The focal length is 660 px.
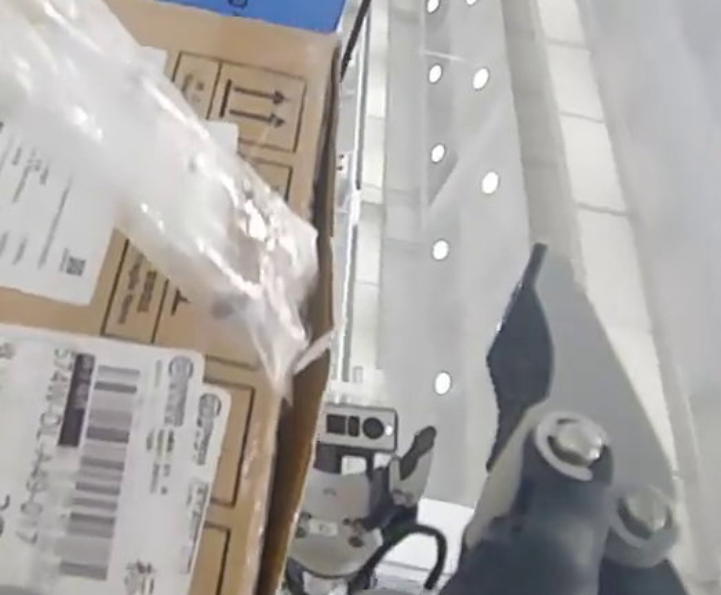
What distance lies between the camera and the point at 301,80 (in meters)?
0.232

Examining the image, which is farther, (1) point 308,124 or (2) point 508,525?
(1) point 308,124

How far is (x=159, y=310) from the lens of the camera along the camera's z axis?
19.3 cm

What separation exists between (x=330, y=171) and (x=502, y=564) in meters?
0.171

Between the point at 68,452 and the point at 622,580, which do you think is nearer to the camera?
the point at 622,580

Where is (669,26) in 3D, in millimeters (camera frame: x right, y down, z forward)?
(2492, -2219, 5783)

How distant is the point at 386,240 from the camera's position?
6.979 metres

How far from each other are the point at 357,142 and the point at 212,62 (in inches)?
275.68

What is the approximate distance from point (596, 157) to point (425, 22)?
2960mm

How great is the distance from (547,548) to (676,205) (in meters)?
6.014

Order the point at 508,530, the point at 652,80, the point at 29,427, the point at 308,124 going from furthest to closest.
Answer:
the point at 652,80
the point at 308,124
the point at 29,427
the point at 508,530

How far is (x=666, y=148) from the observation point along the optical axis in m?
5.683

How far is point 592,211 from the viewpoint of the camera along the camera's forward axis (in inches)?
226.84

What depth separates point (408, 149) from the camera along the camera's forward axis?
7300 mm

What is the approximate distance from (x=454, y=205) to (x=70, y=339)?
23.490 feet

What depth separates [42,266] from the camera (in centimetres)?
18.6

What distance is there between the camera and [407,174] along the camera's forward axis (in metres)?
7.219

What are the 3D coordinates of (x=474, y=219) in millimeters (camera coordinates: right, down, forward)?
(1113, -793, 6983)

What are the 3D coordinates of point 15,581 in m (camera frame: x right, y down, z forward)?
(-0.088, 0.075, 0.163)

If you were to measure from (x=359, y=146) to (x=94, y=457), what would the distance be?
7070 mm

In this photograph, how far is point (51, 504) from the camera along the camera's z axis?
170 mm

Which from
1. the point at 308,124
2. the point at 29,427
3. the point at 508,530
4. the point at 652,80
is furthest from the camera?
the point at 652,80

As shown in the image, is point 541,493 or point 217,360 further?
point 217,360
